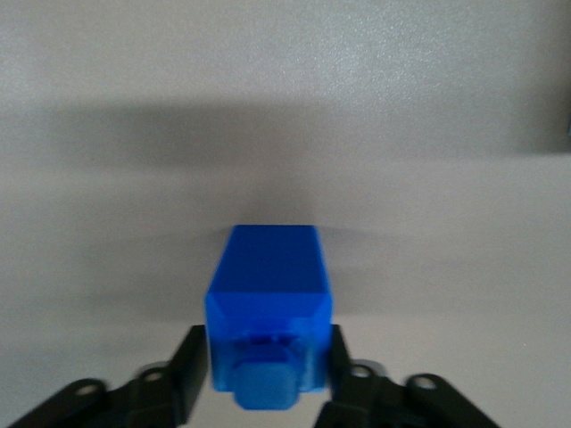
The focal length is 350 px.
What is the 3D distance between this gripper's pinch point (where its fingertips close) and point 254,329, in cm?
3.9

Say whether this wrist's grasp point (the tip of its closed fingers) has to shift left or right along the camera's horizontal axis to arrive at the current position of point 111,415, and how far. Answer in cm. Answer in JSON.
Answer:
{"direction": "left", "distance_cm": 4.0}

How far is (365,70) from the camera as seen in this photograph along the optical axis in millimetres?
160

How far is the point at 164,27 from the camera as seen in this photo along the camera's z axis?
0.500 feet

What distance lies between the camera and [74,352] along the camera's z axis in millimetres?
207

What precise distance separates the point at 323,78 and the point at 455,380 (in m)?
0.20

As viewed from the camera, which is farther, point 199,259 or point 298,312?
point 199,259

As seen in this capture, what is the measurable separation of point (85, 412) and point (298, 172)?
126mm

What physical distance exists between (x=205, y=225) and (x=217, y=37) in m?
0.09

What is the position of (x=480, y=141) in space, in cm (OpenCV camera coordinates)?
(9.6, -3.7, 17.1)

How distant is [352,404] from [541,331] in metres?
0.19

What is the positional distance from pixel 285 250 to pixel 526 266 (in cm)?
14.3

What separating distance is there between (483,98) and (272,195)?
0.371 feet

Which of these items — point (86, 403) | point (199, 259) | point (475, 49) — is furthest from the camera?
point (199, 259)

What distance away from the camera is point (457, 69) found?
0.525 feet

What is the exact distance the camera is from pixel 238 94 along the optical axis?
0.16 meters

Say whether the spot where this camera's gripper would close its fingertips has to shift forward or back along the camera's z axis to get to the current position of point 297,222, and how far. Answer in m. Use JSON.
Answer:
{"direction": "forward", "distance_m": 0.028}

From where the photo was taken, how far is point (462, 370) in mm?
218

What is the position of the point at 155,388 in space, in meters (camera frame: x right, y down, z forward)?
(-0.039, 0.050, 0.099)

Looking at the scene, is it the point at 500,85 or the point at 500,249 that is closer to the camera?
the point at 500,85

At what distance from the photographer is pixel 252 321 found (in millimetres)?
117

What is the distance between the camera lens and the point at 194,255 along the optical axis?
18.8 centimetres

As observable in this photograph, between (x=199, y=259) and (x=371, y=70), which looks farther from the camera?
(x=199, y=259)

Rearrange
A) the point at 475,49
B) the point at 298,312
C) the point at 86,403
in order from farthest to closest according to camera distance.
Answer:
1. the point at 475,49
2. the point at 298,312
3. the point at 86,403

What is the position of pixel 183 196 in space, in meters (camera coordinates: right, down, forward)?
(-0.055, -0.009, 0.177)

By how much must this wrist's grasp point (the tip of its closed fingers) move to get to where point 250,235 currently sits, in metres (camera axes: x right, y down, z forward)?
(-0.010, -0.043, 0.016)

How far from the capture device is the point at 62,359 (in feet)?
0.68
